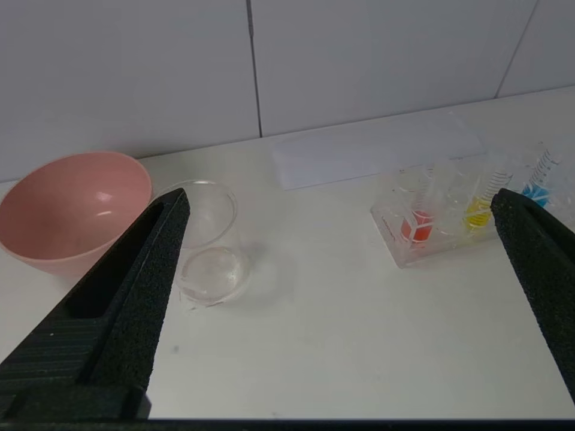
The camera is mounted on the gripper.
Looking at point (60, 263) and point (234, 96), what sits nearer the lens is point (60, 263).
Point (245, 55) is at a depth of 474 mm.
A straight line from point (82, 132) to point (545, 109) would be 689 mm long.
A string stretched from point (343, 260) to point (245, 55) would measure 274 mm.
